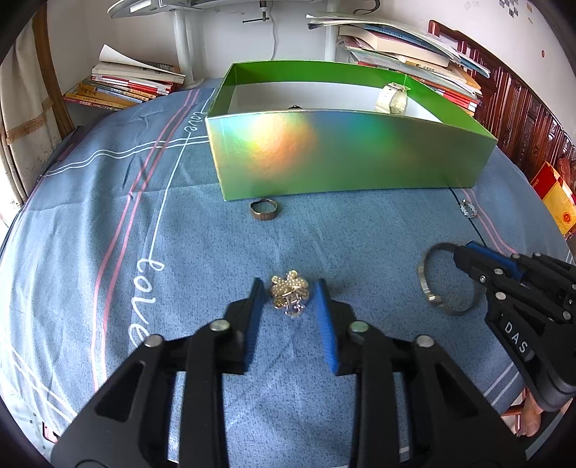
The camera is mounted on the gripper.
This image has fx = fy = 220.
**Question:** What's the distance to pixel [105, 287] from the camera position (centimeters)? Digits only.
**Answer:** 12.0

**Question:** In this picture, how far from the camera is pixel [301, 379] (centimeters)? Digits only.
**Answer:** 9.7

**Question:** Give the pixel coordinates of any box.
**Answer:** [345, 154]

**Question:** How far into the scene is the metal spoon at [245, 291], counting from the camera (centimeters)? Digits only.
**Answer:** Not in the image.

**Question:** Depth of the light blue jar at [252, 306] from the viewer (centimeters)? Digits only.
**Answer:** Light blue jar not visible.

